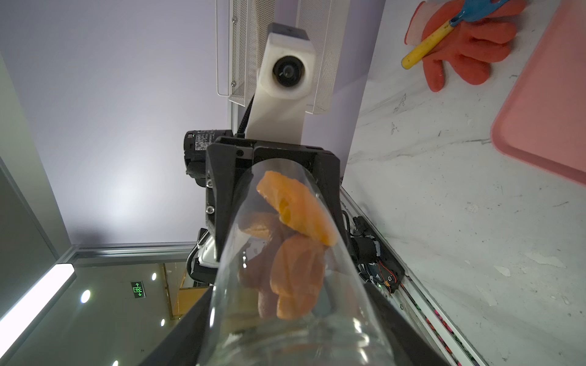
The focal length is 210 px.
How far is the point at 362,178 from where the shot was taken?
0.63 metres

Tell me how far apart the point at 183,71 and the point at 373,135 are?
0.55 metres

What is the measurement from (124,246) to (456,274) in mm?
984

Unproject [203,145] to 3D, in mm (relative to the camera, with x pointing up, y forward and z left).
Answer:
(36, 240, 101)

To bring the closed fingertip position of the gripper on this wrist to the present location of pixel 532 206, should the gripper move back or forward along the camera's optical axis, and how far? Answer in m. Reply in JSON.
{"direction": "forward", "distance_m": 0.161}

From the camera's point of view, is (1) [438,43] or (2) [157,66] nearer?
(1) [438,43]

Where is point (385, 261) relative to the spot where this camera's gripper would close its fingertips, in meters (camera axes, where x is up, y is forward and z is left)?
(-0.138, 0.410, -0.235)

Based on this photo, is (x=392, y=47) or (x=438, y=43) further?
(x=392, y=47)

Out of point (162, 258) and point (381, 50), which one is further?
point (162, 258)

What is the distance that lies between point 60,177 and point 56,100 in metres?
0.22

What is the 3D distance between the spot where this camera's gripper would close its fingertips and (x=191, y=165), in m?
0.19

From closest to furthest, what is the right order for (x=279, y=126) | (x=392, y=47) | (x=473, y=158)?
1. (x=279, y=126)
2. (x=473, y=158)
3. (x=392, y=47)

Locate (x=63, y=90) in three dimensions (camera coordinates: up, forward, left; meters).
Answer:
(0.214, 0.533, 0.588)

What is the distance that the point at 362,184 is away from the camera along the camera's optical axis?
24.73 inches

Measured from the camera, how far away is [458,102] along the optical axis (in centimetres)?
34.8

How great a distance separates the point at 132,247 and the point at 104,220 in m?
0.13

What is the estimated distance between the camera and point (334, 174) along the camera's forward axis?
0.541ft

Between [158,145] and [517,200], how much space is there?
2.626ft

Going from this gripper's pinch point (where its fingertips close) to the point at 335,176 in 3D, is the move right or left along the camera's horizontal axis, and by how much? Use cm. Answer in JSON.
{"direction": "right", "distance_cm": 3.6}

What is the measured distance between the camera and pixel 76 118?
22.26 inches

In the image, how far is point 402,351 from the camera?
0.06 meters

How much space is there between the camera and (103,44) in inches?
20.01

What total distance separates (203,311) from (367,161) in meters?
0.60

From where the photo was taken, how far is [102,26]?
49.3cm

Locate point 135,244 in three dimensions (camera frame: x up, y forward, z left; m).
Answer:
(-0.227, 0.763, 0.571)

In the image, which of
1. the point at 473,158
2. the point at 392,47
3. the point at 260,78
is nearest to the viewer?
the point at 260,78

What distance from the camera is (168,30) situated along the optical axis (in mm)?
520
